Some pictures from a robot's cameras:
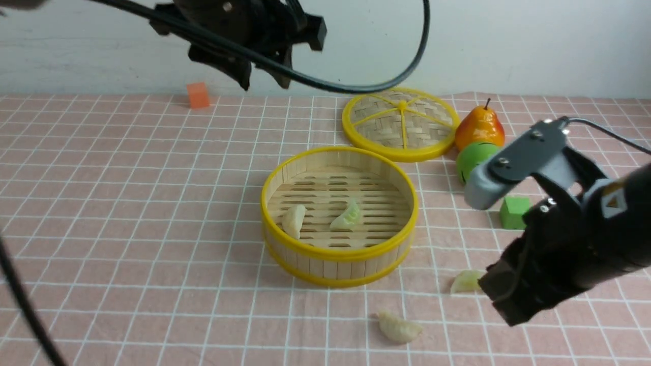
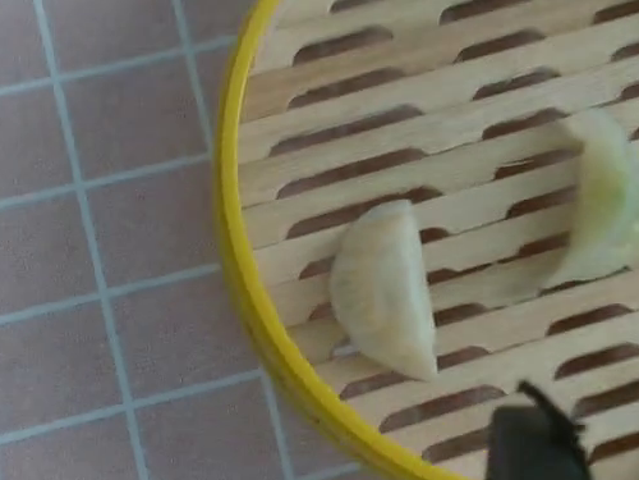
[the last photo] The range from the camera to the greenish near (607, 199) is 37.8 cm.
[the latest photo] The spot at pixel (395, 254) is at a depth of 38.0 cm.
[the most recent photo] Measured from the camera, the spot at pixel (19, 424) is 39.0 cm away.
